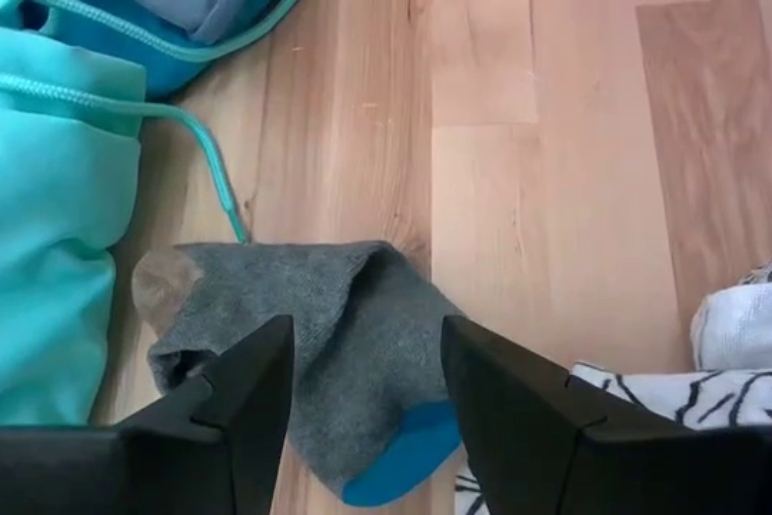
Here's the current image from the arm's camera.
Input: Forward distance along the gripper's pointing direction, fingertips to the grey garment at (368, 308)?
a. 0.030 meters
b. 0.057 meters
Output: b. 0.057 meters
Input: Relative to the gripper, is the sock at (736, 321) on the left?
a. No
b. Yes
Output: a. No
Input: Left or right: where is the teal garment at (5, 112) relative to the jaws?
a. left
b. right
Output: a. left
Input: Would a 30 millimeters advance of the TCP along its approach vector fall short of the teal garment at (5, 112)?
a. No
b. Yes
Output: b. Yes
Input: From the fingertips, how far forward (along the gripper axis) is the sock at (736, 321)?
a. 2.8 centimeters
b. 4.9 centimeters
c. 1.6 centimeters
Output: c. 1.6 centimeters
